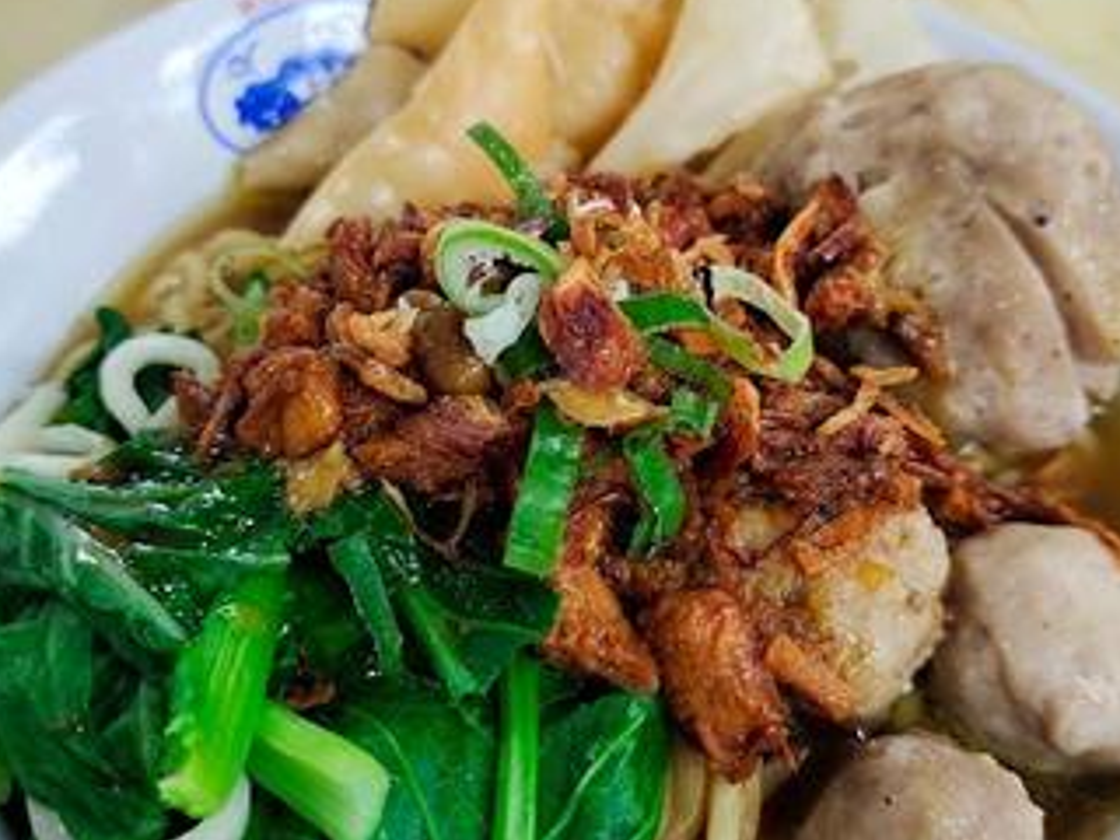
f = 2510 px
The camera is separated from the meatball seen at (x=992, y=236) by 35.4 centimeters.
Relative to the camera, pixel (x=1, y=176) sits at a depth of 38.6 centimeters.
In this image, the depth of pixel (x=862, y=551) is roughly 33.0 centimeters.
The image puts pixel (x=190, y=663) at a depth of 30.7 centimeters.
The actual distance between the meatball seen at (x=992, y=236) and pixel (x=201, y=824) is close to 13.7 centimeters.
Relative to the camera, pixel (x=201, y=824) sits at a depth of 30.8 centimeters.
